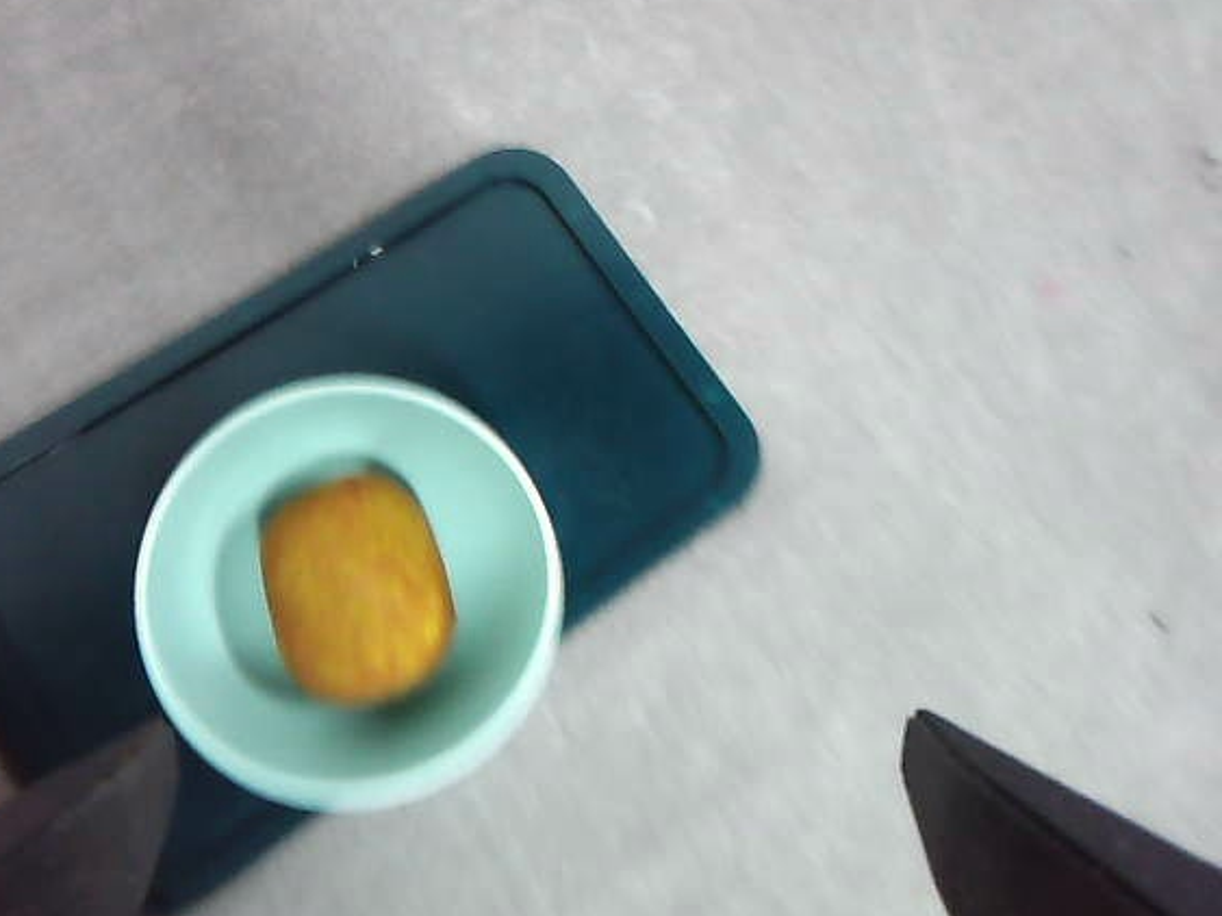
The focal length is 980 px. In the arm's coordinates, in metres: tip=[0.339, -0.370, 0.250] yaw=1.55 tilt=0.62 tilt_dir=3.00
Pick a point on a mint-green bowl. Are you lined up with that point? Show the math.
Mint-green bowl: pixel (307, 754)
Going straight down, the gripper lands at: (492, 761)
Gap right in the image ≈ -0.056 m
Gap up in the image ≈ 0.002 m
Image right, in the arm's axes = (cos(yaw), sin(yaw)) = (cos(1.55), sin(1.55)) = (0.021, 1.000)
Image up, in the arm's axes = (-sin(yaw), cos(yaw)) = (-1.000, 0.021)
Move = gap right · image right + gap up · image up = -0.056 · (0.021, 1.000) + 0.002 · (-1.000, 0.021) = (-0.003, -0.056) m
New position = tip + move = (0.339, -0.370) + (-0.003, -0.056) = (0.336, -0.426) m
Length of the move = √((-0.003)² + (-0.056)²) = 0.056 m
Lined up (within 0.02 m)? 0.056 ≥ 0.02, so no
